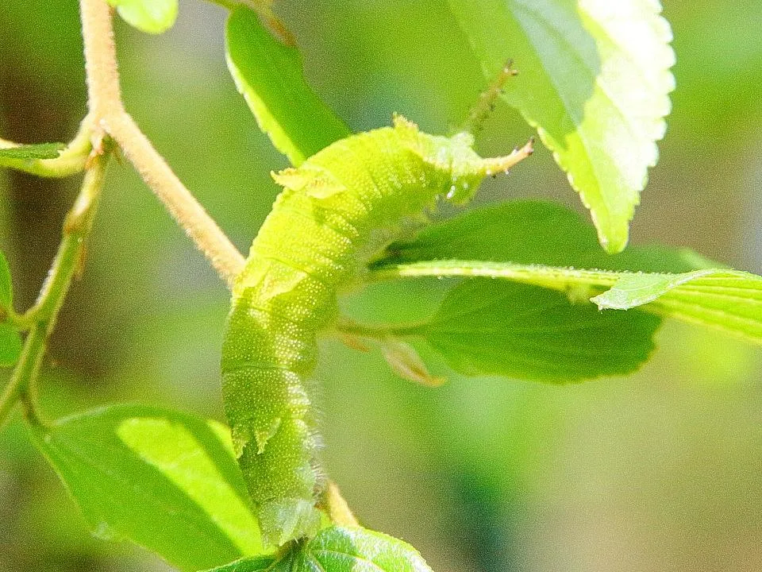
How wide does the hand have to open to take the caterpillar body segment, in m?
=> 0.007
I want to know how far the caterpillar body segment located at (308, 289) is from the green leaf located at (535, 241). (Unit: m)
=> 0.020
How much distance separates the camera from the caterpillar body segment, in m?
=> 0.099
